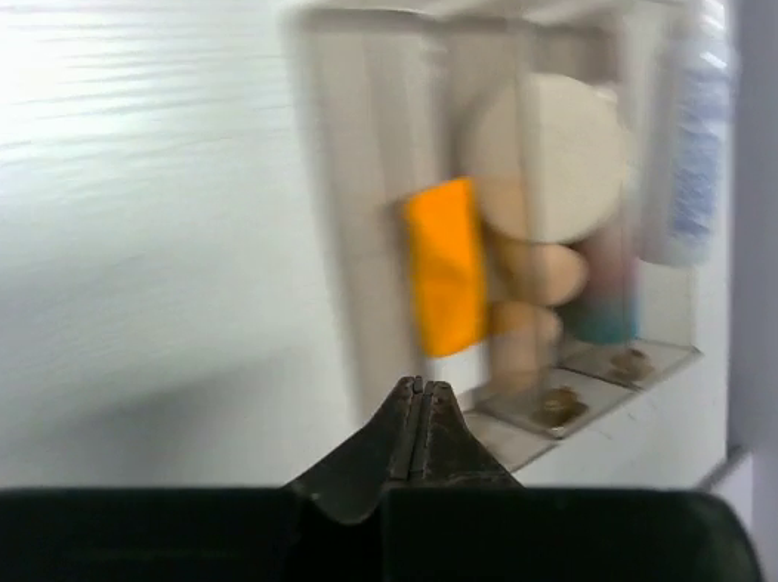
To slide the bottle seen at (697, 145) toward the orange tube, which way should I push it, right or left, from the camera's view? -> left
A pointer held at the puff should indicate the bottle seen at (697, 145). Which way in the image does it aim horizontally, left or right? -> right
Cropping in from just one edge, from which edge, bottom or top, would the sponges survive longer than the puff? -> top
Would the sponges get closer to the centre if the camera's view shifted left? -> no
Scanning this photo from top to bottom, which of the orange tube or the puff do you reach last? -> the orange tube
